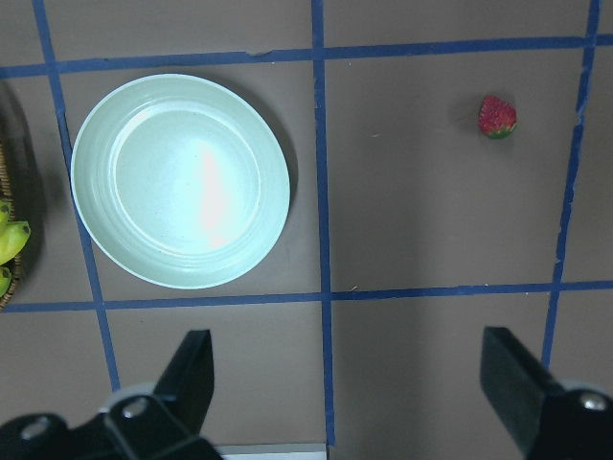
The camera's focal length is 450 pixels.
Does the plate seen at (179, 179) lie on the left-hand or right-hand side of the gripper?
Left
Does the end effector have to travel left to line up with the strawberry seen at (496, 115)? Reply YES or NO.
NO
Based on the wrist camera, what up or down move of the end effector aligns it with the plate seen at (179, 179) in cm?
2.9cm up
Along the approach direction, how far is the plate seen at (179, 179) past the fingertips in cm?
27.4cm
find the forward offset of the strawberry seen at (496, 115) from the fingertips along the tool axis
In cm, please.
25.5cm
vertical gripper-frame offset to the strawberry seen at (496, 115) in cm?
8.7cm up
